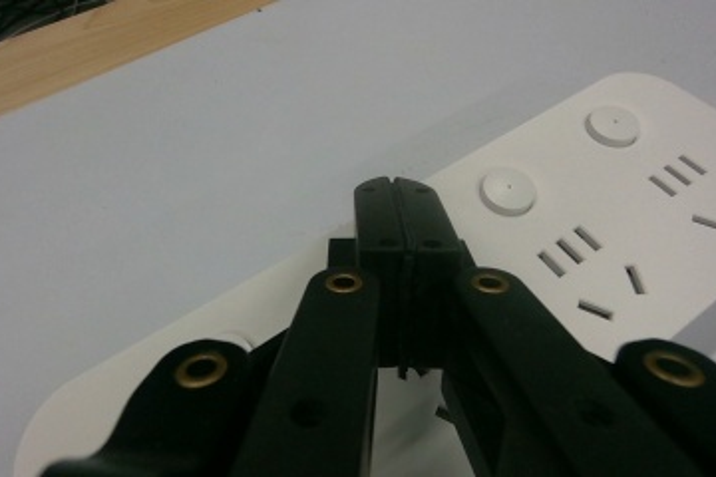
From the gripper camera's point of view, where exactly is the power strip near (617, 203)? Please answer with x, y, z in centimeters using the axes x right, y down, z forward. (6.9, -0.9, 11.5)
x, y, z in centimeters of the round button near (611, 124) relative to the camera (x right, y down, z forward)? (7.4, -3.4, 12.7)
